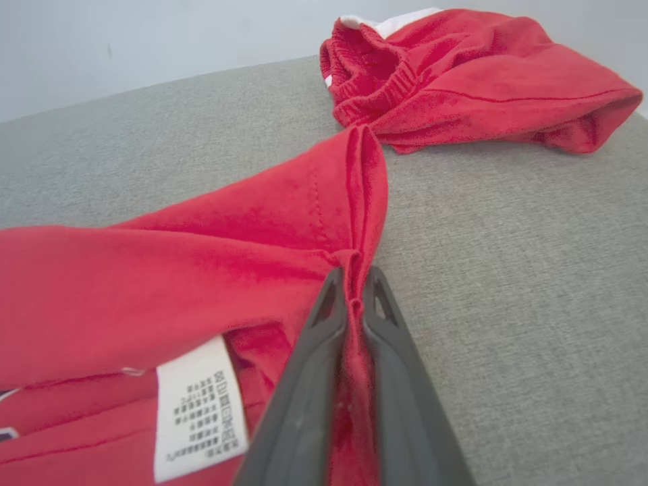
Operator: what depth is the spot at pixel (423,63) at
Robot: 21.4 cm
Operator: What's the camera depth reading for the held hem at (355,216)?
Robot: 12.6 cm
Operator: Please report the distance between the lens and the red cloth at (272,229).
Robot: 14.1 cm
Operator: In this photo, does the spot at pixel (406,133) lie less than 31 cm from the point the shot was taken from?
Robot: Yes
Operator: Measure the straight-line distance from the spot at pixel (423,63) to the red cloth at (272,229).
Robot: 15.8 cm
Operator: Of the two, the spot at pixel (464,228) and the spot at pixel (178,172), which one is farther back?
Robot: The spot at pixel (178,172)
Operator: So how far away from us is the spot at pixel (588,151) in this picture?
Robot: 17.7 cm
